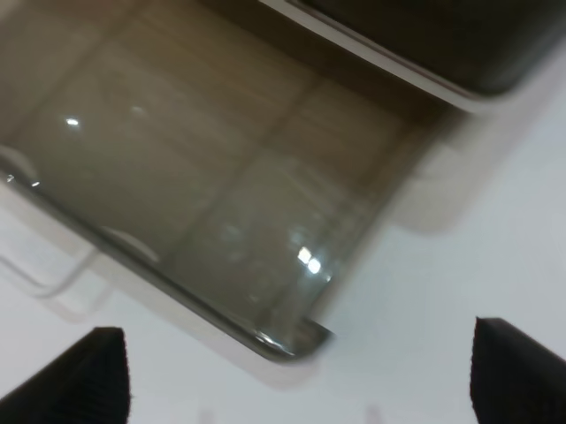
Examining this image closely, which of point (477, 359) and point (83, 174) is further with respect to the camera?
point (83, 174)

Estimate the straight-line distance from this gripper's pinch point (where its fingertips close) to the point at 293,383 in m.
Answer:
0.197

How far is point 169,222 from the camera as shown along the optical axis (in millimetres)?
327

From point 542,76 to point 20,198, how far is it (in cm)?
34.0

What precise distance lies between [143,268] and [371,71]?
19.3 cm

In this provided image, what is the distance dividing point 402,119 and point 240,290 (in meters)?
0.151

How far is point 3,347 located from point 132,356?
73 mm

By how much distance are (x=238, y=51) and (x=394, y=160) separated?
0.125 metres

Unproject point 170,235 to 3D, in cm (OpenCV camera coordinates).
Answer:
(-6.9, 1.4, 32.5)

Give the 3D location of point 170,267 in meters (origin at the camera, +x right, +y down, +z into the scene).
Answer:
(-0.068, 0.032, 0.320)

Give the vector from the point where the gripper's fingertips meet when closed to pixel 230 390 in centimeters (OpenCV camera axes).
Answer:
(-3.3, 7.0, 18.3)

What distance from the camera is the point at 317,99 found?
0.351m

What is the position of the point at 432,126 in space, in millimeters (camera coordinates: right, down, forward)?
(95, -55, 348)

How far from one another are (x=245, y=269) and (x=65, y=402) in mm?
232

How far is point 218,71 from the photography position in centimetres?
35.3

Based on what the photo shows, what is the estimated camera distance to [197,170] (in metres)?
0.335

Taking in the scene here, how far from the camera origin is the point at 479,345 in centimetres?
11.4

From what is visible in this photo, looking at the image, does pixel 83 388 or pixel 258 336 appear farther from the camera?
pixel 258 336

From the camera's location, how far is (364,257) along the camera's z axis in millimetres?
327

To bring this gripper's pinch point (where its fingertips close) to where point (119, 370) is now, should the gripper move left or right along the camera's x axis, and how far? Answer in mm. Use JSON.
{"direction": "left", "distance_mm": 37}

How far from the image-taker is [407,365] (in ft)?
1.017

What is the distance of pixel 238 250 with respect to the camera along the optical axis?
324 millimetres

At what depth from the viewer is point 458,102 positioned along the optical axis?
10.14 inches

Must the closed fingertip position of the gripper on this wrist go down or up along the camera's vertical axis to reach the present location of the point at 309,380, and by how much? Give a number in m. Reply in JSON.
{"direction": "down", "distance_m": 0.065}

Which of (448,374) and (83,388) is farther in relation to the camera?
(448,374)
